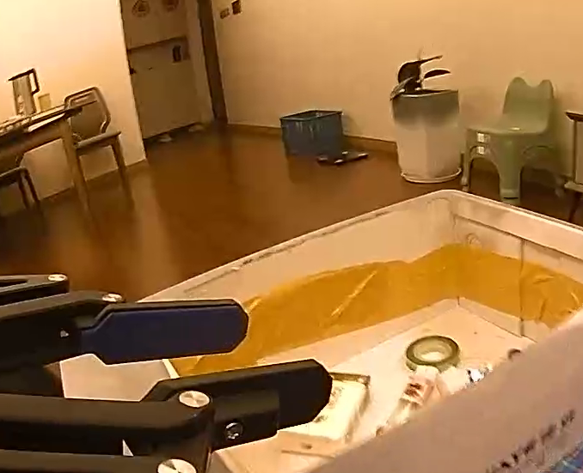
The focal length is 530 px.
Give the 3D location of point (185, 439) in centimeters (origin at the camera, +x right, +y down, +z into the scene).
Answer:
(-2.3, 4.0, 10.1)

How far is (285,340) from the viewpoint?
1.487 ft

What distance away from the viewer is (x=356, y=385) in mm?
404

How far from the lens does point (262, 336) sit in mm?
447

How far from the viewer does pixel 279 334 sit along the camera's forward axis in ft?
1.49

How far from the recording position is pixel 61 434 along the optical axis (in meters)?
0.09

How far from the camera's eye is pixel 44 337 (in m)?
0.13

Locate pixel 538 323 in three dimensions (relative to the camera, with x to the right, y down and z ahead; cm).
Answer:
(22.3, 7.5, 43.7)

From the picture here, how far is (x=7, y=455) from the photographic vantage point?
78 mm

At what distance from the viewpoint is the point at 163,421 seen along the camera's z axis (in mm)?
100

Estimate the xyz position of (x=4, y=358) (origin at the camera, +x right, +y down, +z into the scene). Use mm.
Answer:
(-79, 27, 125)

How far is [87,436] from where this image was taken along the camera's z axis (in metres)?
0.09
